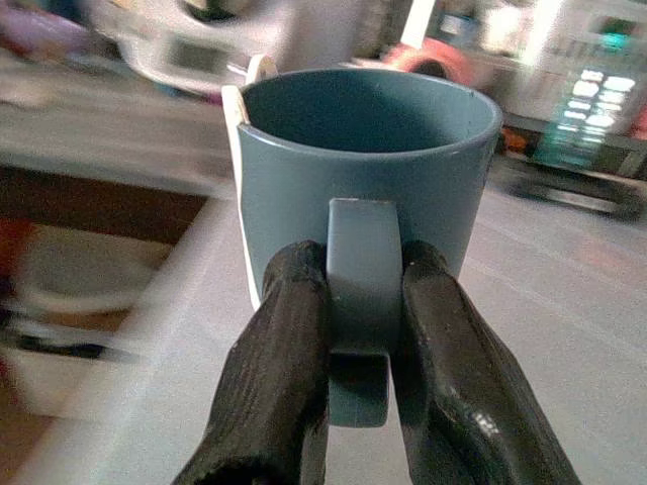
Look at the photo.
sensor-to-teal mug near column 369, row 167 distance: 8.5cm
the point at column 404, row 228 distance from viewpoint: 9.6cm
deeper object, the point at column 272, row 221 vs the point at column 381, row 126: The point at column 381, row 126
